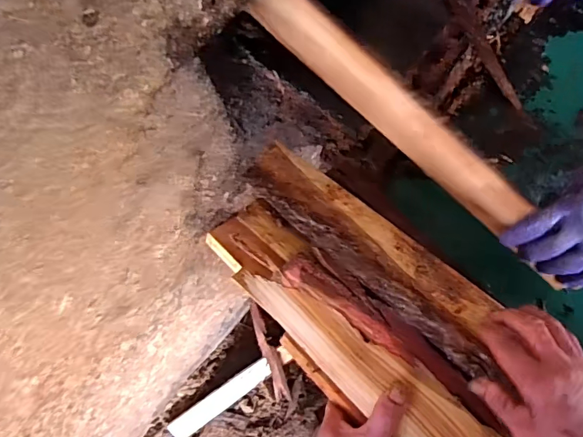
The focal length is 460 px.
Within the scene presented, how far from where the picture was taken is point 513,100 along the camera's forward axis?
1.789 ft

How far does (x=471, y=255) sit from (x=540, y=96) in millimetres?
226

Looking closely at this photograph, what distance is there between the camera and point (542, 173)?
52.3cm

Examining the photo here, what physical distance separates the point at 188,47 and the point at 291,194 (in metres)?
0.17

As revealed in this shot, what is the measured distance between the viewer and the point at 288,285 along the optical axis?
44.4 cm

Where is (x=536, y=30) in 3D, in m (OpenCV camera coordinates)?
(0.329, -0.251, 0.579)

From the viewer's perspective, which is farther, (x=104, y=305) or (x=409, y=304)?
(x=104, y=305)

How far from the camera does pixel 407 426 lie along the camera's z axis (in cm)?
39.8

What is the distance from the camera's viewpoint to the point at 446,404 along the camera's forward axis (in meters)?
0.39

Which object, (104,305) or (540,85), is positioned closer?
(540,85)

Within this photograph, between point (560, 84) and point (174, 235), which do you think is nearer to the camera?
point (560, 84)

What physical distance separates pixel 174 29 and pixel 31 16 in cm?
12.6

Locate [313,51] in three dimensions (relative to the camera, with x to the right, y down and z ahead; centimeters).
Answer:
(3.0, -19.0, 53.7)

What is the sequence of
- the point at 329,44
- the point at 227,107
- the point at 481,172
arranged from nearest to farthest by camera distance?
the point at 481,172 → the point at 329,44 → the point at 227,107

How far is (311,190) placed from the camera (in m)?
0.47

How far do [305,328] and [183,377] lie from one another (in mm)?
834

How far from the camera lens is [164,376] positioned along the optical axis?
41.76 inches

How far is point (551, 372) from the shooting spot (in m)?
0.31

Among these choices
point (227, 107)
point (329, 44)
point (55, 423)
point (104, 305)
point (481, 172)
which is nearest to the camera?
point (481, 172)

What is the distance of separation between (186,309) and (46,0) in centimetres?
66.0

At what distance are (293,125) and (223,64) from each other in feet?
0.39

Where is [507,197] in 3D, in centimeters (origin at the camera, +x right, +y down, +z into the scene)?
(22.7, -2.2, 45.0)

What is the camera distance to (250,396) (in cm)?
122.9
